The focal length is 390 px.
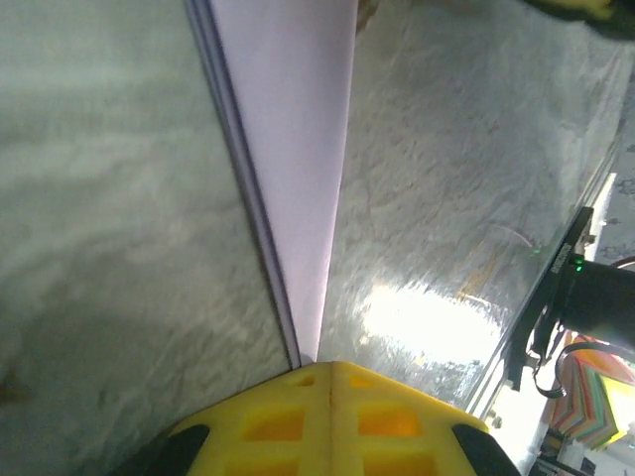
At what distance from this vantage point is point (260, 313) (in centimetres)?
7.5

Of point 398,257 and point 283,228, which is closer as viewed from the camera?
point 283,228

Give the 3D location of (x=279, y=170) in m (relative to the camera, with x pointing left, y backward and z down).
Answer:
(0.008, -0.069, -0.012)

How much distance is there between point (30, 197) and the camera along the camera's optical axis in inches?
1.67

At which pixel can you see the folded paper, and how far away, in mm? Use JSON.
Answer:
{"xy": [293, 149], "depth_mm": 70}

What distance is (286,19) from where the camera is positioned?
0.205 ft

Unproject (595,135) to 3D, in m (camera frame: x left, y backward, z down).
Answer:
(-0.238, -0.334, -0.090)

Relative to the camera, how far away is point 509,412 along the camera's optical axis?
1.069ft

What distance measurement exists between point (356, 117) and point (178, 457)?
69 mm

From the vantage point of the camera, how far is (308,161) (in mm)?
74

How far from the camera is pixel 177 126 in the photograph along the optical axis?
0.174 ft

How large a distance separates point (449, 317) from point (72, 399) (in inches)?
5.43

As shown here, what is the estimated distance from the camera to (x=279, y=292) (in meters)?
0.077

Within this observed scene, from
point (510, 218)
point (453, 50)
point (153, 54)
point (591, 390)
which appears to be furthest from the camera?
point (591, 390)

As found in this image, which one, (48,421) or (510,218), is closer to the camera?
(48,421)

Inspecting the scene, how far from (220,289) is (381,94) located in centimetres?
5.5

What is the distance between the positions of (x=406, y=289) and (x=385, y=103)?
5.8 centimetres

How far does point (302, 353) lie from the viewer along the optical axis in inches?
3.46
